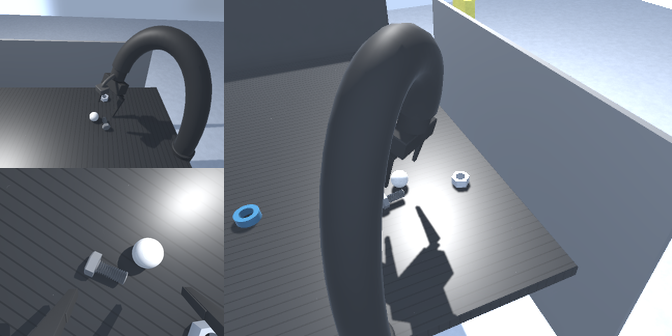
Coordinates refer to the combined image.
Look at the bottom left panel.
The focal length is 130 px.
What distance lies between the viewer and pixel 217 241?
0.696ft

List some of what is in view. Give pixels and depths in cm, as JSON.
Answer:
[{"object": "bolt", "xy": [104, 268], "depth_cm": 18.4}, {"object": "ball", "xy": [147, 253], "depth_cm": 16.7}]

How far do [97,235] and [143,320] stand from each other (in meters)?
0.149

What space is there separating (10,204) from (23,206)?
0.021 metres

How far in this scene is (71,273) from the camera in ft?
0.674

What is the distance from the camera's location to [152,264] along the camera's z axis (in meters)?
0.171

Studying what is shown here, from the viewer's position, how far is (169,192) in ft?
0.703

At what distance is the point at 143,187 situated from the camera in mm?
214

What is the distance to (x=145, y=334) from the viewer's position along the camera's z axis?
0.203m

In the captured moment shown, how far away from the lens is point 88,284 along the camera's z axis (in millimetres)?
205

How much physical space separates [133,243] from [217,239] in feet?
0.437

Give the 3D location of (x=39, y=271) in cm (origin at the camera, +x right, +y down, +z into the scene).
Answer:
(-11.0, 2.9, 20.5)

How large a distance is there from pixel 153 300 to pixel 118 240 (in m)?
0.108

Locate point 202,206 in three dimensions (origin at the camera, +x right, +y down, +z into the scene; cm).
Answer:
(14.5, -7.3, 21.4)

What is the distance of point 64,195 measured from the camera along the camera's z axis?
8.29 inches
